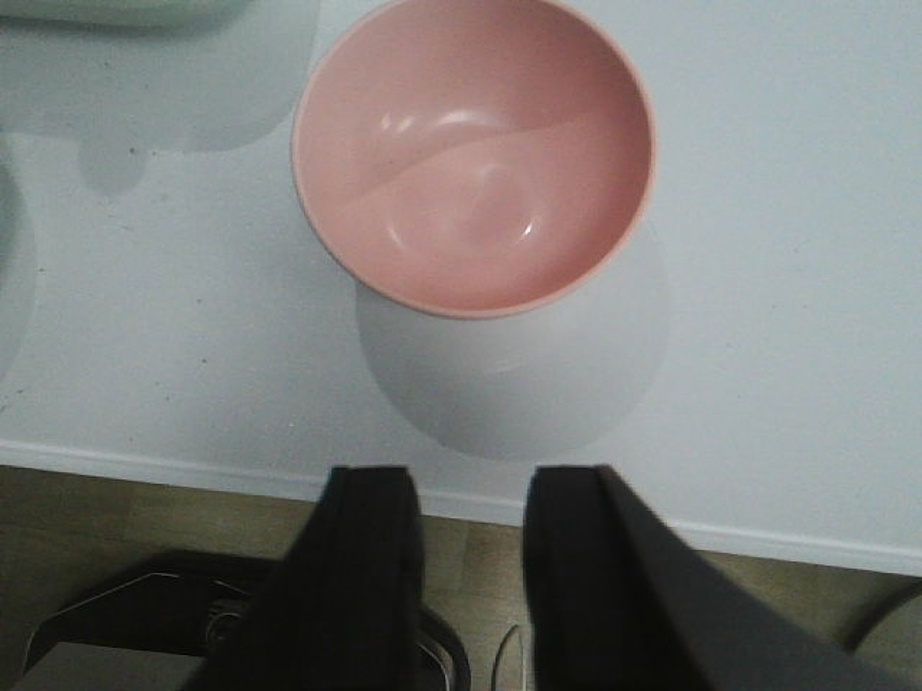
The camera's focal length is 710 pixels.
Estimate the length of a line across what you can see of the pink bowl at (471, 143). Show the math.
True size: about 13.3 cm
Opposite edges: (293, 158), (651, 158)
Apparent size = 651 - 293 = 358 px
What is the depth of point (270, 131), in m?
0.332
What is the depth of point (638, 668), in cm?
7.4
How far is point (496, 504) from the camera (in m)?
0.290
